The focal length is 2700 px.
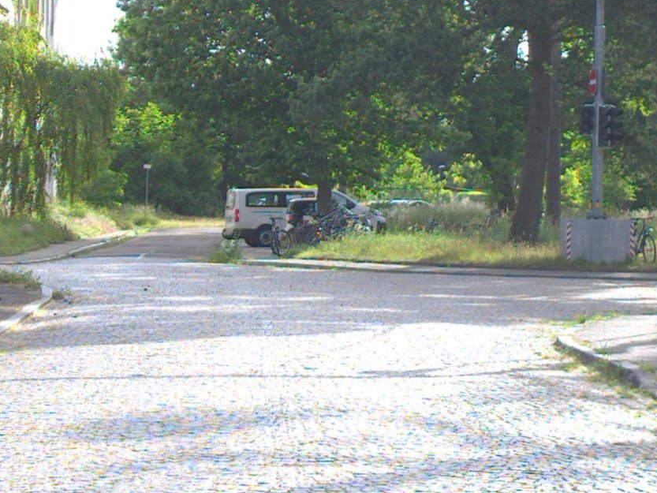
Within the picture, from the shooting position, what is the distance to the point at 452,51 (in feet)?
201

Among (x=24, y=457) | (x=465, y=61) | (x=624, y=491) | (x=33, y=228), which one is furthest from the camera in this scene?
(x=33, y=228)

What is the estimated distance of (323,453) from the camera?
16295 millimetres

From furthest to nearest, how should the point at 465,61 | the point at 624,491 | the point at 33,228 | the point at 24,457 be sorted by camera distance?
the point at 33,228 > the point at 465,61 > the point at 24,457 > the point at 624,491

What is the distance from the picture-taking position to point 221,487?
14.3 meters

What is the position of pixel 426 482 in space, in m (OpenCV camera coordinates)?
(0.53, 1.28, 14.74)

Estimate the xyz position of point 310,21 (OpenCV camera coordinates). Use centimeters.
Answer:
(-51, -632, 7653)

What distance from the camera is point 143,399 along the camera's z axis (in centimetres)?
2059

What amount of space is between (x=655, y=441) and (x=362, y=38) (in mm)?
55851

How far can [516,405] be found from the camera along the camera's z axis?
20741mm

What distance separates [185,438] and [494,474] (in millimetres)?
2602

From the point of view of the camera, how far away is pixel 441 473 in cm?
1526

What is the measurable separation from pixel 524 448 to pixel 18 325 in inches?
645

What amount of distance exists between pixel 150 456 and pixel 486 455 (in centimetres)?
206

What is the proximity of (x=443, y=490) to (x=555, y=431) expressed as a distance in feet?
14.7

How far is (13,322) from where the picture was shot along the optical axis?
3289cm

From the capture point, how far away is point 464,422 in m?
19.0

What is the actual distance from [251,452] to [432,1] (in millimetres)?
47502

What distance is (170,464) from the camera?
15.5 meters

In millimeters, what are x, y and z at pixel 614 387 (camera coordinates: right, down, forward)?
(2483, 1217, 23601)

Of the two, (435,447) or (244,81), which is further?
(244,81)

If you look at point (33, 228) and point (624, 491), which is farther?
point (33, 228)

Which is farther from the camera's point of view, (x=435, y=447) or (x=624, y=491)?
(x=435, y=447)
